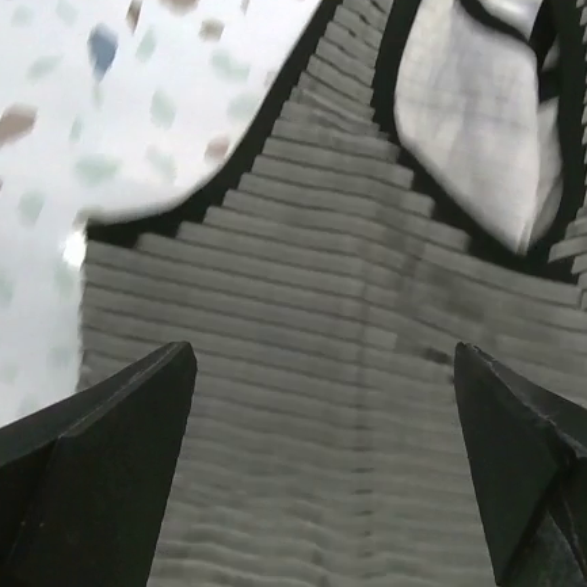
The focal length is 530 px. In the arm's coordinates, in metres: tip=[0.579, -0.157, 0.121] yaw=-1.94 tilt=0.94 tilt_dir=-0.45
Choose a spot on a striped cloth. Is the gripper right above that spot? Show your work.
Striped cloth: at (316, 275)
Spot straight below the gripper: (307, 338)
Gap right in the picture ≈ 0.004 m
Gap up in the picture ≈ 0.028 m
Picture right, in the arm's axes = (cos(yaw), sin(yaw)) = (cos(-1.94), sin(-1.94)) = (-0.361, -0.933)
Picture up, in the arm's axes = (-sin(yaw), cos(yaw)) = (0.933, -0.361)
Move = gap right · picture right + gap up · picture up = 0.004 · (-0.361, -0.933) + 0.028 · (0.933, -0.361) = (0.025, -0.014) m
New position = tip + move = (0.579, -0.157) + (0.025, -0.014) = (0.604, -0.171) m
Distance to move = √(0.025² + (-0.014)²) = 0.029 m
Lined up (within 0.02 m)? 0.029 ≥ 0.02, so no
